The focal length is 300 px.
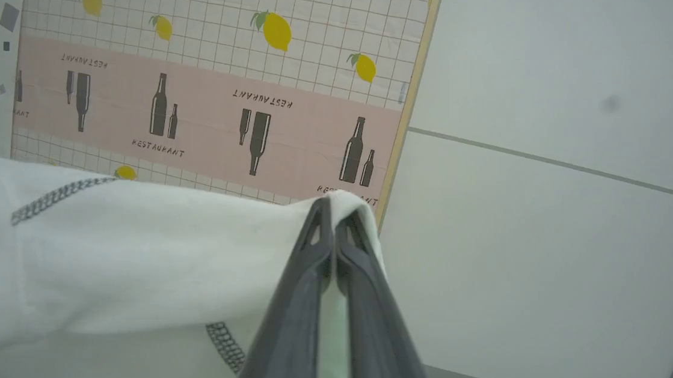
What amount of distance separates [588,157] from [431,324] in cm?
72.5

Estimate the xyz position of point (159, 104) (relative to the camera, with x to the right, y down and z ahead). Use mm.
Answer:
(-522, -248, 838)

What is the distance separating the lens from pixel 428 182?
3.182 ft

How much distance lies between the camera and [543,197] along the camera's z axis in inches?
37.16

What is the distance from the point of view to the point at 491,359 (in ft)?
3.415

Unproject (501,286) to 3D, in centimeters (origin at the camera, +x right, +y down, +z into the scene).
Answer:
(54.0, 32.1, 99.8)

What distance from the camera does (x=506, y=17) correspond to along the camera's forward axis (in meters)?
0.870

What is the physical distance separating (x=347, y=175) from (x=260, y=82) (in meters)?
0.352

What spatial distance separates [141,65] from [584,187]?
1.384 metres

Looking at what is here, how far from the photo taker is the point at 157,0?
2.571 ft

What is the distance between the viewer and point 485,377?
3.470 feet

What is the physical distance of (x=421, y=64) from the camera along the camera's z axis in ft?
2.474

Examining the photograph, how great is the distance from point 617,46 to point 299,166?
39.24 inches

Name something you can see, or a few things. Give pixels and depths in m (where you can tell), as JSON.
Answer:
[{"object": "shirt", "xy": [148, 253]}, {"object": "plain white wall", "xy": [539, 145], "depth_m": 0.924}]

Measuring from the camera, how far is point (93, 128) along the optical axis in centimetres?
87.3

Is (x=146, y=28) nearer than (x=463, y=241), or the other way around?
(x=146, y=28)

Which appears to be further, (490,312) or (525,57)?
(490,312)
